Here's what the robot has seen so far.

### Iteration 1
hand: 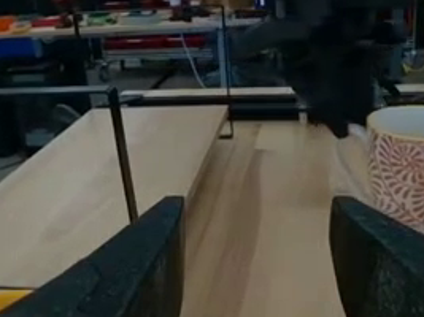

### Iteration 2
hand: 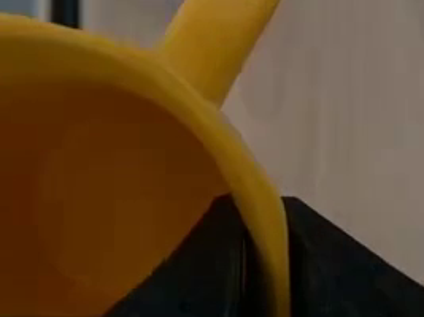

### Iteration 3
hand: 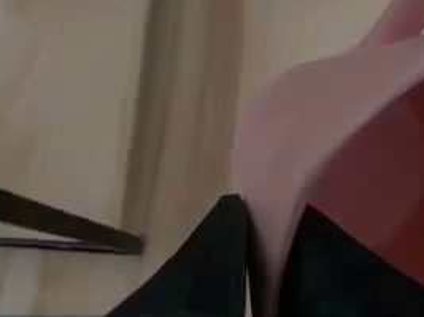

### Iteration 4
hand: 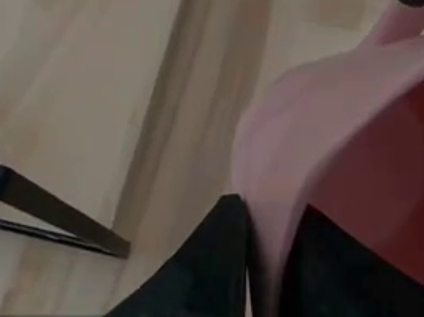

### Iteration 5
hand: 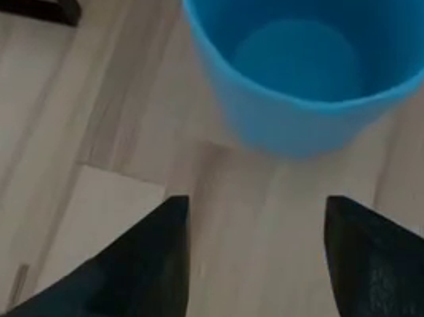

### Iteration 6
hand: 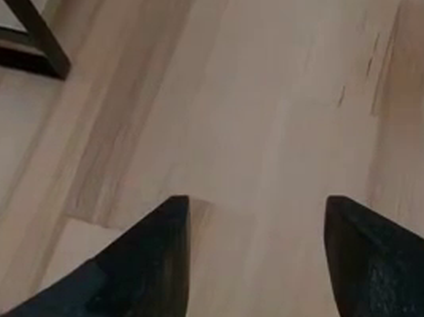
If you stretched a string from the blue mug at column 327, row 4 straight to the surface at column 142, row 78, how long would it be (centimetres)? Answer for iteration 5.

9.6 cm

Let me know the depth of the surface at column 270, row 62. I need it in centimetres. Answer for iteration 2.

27.0 cm

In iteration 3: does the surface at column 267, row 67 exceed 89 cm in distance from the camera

No

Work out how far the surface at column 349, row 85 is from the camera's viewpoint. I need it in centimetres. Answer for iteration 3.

10.1 cm

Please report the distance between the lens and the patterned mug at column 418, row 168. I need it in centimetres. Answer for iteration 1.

38.4 cm

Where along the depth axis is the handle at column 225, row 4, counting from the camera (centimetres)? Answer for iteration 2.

9.0 cm

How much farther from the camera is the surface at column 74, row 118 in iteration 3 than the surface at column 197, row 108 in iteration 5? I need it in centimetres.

6.9 cm

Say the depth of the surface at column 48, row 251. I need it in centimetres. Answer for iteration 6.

24.8 cm

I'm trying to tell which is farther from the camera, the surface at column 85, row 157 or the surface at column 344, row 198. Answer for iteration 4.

The surface at column 85, row 157

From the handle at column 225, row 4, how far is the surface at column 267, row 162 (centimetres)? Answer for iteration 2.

17.5 cm

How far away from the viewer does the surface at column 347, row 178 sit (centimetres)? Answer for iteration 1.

56.5 cm

